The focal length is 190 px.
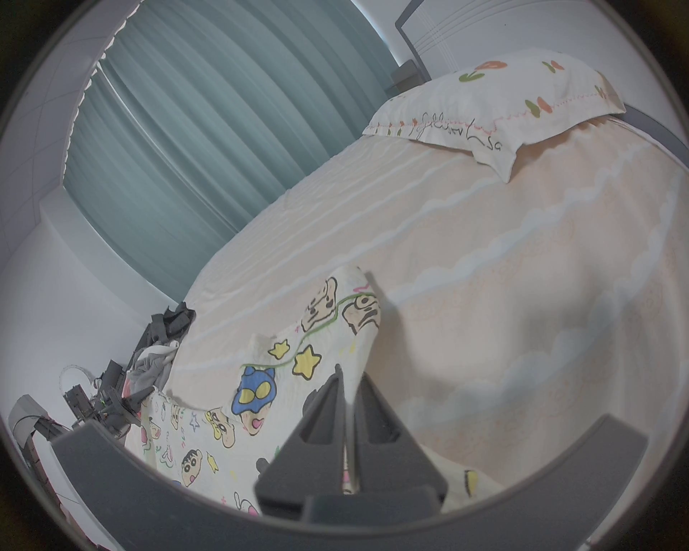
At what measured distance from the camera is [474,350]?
79 mm

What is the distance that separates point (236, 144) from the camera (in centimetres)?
98.5

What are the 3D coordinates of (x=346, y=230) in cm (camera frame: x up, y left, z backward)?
(5.9, -0.3, -23.7)

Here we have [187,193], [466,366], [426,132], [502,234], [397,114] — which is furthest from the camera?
[187,193]

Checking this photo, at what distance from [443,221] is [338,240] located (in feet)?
0.410

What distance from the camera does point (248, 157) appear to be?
3.465ft

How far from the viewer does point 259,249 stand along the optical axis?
0.461m

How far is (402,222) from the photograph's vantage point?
178 millimetres

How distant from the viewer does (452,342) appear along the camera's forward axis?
88 mm

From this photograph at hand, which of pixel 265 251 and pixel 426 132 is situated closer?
pixel 426 132

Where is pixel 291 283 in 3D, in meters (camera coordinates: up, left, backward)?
(-0.009, 0.067, -0.233)

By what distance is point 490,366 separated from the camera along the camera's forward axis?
0.228ft

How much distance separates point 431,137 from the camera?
0.764 ft

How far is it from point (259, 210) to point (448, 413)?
5.061 feet

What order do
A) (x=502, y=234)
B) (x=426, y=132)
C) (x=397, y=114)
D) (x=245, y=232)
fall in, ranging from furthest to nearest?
(x=245, y=232) > (x=397, y=114) > (x=426, y=132) > (x=502, y=234)

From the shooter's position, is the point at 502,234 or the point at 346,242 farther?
the point at 346,242

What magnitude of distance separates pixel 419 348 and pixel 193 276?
90.48 inches

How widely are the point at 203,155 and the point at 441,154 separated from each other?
1.538 m

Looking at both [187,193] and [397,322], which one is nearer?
[397,322]

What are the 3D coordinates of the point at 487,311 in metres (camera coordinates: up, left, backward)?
(-0.019, -0.078, -0.086)

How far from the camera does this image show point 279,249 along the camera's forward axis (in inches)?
13.85

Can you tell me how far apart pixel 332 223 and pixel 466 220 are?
19.4 centimetres

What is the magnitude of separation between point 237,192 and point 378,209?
140.1 cm
